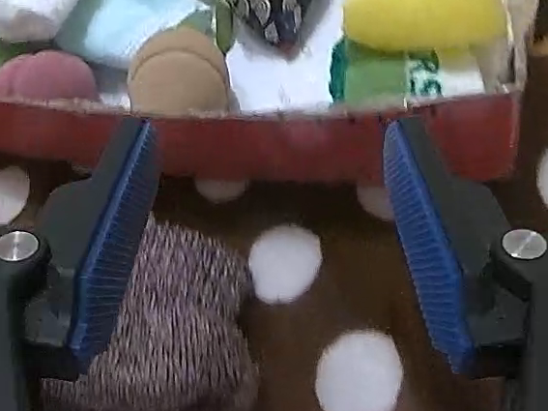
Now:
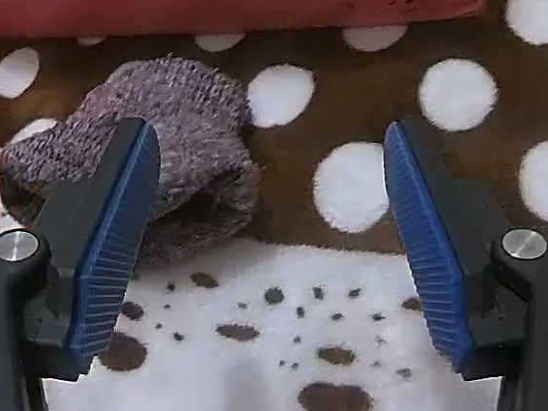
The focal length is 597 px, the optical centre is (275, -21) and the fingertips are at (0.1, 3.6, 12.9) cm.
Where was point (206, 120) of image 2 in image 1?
[203, 312]
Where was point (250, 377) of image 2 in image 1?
out of view
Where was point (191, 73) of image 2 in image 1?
[190, 249]
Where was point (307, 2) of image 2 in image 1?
[319, 163]
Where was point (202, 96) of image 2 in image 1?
[201, 277]
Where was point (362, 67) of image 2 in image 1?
[375, 236]
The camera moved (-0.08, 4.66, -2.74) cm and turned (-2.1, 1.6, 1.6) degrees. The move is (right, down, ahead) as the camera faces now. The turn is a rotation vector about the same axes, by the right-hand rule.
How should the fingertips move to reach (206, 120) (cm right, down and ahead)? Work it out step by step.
Match in image 1: (203, 312)
Lens distortion: too large to triangulate
Estimated depth ≈ 18.1 cm
Right of the camera ≈ -2.2 cm
Down from the camera ≈ 4.4 cm
Offset = (right, down, depth) - fingertips = (-2.2, 4.4, 18.1) - (0.1, 3.6, 12.9) = (-2.3, 0.8, 5.2) cm
Between the fingers? no
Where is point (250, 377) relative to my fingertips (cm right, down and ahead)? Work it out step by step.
Match in image 1: out of view, so can't triangulate
Estimated depth ≈ 13.9 cm
Right of the camera ≈ -0.7 cm
Down from the camera ≈ 11.1 cm
Offset = (right, down, depth) - fingertips = (-0.7, 11.1, 13.9) - (0.1, 3.6, 12.9) = (-0.8, 7.5, 1.0) cm
Between the fingers? no
